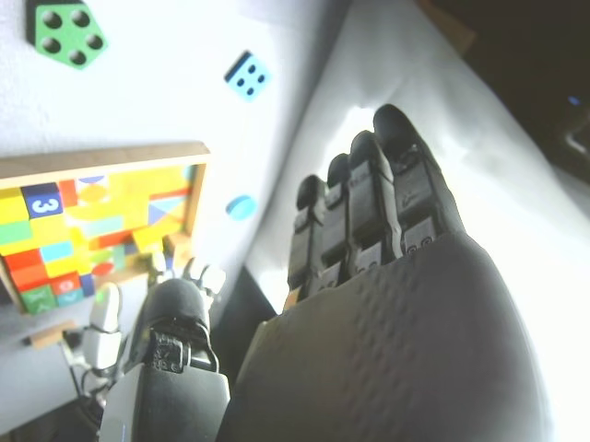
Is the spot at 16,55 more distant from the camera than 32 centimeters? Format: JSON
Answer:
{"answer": false}
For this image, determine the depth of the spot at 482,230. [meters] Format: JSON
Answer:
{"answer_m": 0.379}
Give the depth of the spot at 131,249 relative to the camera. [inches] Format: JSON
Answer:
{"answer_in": 15.4}
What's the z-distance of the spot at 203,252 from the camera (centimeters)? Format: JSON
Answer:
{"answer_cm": 57.8}
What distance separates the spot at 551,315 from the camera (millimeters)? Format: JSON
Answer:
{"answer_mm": 354}
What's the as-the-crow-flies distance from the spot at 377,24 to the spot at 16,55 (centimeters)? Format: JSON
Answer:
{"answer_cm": 35.2}
